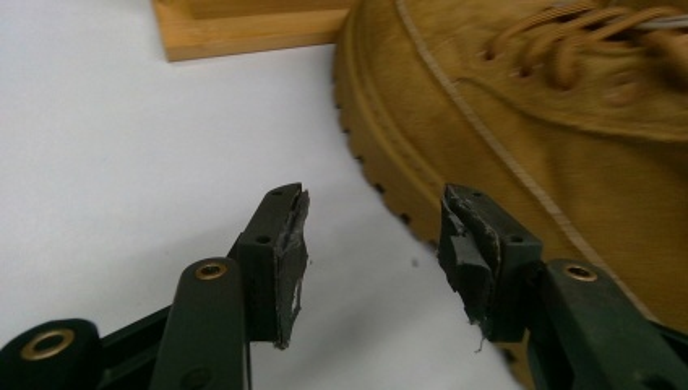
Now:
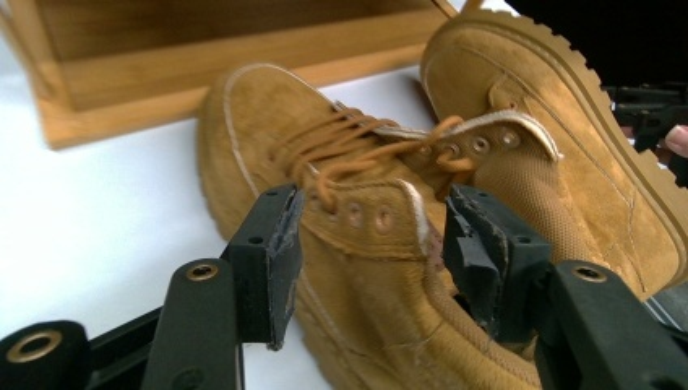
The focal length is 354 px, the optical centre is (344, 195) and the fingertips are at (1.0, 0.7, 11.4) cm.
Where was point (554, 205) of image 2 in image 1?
out of view
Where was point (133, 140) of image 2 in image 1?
[260, 60]
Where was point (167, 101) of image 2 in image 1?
[300, 19]
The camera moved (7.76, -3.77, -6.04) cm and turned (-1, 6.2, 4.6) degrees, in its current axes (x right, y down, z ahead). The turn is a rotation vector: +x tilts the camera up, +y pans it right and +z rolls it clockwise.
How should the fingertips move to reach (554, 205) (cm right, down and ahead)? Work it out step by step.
Same point in image 1: out of view, so can't triangulate
Estimated depth ≈ 17.6 cm
Right of the camera = (x − centre x) × depth / focal length = (554 − 344) × 17.6 / 354 = 10.4 cm
Down from the camera = (y − centre y) × depth / focal length = (205 − 195) × 17.6 / 354 = 0.5 cm
From the fingertips = (right, down, depth) − fingertips = (10.4, 0.5, 17.6) − (1.0, 0.7, 11.4) = (9.4, -0.2, 6.2) cm
Would closing now pinch that exact spot? no
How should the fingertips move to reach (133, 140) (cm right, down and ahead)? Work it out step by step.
Same point in image 1: (260, 60)
Lens distortion: small
With the camera's turn undone = (260, 60) rotated by (1, -6.2, -4.6) degrees = (206, 57)
Disparity in y = 57 − 140 = -83 px
Pixels from centre = 57 − 195 = -138 px
Depth = (focal length × move down − pixels from centre × move ahead) / disparity = (354 × (-3.77) − (-138) × (-6.04)) / (-83) = (-1334.58 − 833.52) / (-83) = -2168.1 / (-83) = 26.1 cm
Right of the camera = (x − centre x) × depth / focal length = (133 − 344) × 26.1 / 354 = -15.6 cm
Down from the camera = (y − centre y) × depth / focal length = (140 − 195) × 26.1 / 354 = -4.1 cm
From the fingertips = (right, down, depth) − fingertips = (-15.6, -4.1, 26.1) − (1.0, 0.7, 11.4) = (-16.6, -4.8, 14.7) cm
Would closing now pinch that exact spot? no
